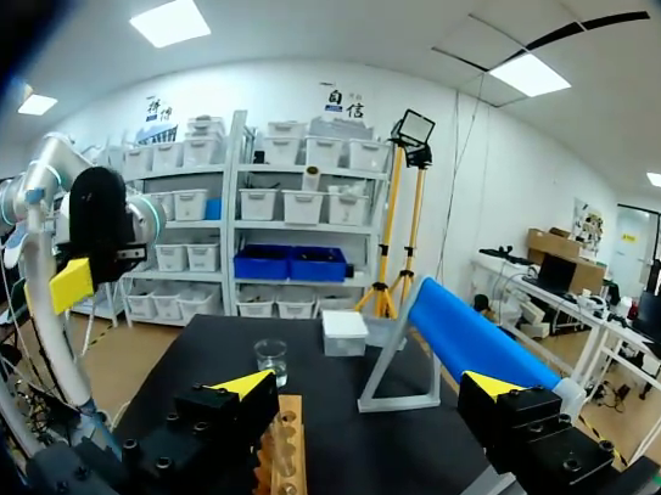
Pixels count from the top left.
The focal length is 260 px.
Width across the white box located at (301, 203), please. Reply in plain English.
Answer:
Measured across, the white box located at (301, 203) comes to 0.25 meters.
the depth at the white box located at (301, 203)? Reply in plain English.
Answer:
The distance between the camera and the white box located at (301, 203) comes out to 1.65 meters.
